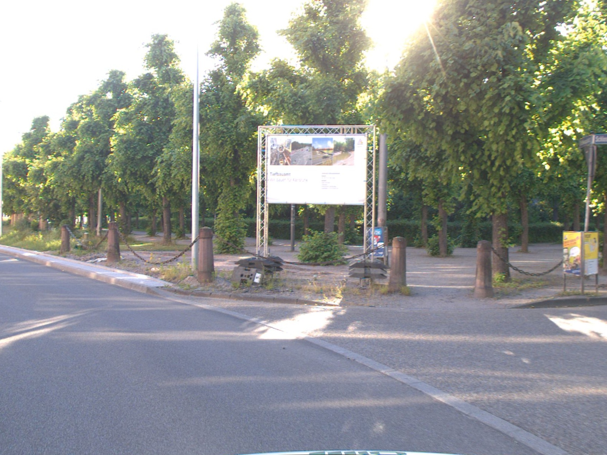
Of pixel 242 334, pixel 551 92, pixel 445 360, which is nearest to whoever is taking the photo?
pixel 445 360

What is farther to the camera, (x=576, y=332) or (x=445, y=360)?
(x=576, y=332)

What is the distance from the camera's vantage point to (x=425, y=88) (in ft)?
45.6

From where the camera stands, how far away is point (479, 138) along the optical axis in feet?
48.2

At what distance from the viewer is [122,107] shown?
37180 millimetres

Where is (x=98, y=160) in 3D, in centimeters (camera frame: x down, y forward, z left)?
(-362, 3513, 1158)

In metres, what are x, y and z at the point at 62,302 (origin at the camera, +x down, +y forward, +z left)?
(1.40, 12.19, 4.72)

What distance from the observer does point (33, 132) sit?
61171mm

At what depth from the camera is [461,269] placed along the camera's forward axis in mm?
18541

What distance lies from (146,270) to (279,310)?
7.37 meters

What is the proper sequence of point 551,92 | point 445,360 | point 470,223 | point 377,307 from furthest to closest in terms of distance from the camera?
point 470,223
point 551,92
point 377,307
point 445,360

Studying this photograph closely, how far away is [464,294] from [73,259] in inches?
581

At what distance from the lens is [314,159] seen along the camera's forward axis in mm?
14193

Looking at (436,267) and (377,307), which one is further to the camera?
(436,267)

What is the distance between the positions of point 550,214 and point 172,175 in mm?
51462

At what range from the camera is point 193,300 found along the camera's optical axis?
12221mm

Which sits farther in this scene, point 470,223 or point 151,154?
point 470,223

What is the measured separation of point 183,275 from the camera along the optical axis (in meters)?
14.6

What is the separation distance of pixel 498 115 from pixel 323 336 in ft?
23.0

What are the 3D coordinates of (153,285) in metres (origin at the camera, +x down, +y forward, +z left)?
(1.24, 13.96, 3.39)

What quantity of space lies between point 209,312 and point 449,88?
663 cm

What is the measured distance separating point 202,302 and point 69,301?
2672mm

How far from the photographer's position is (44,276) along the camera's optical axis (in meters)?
17.7
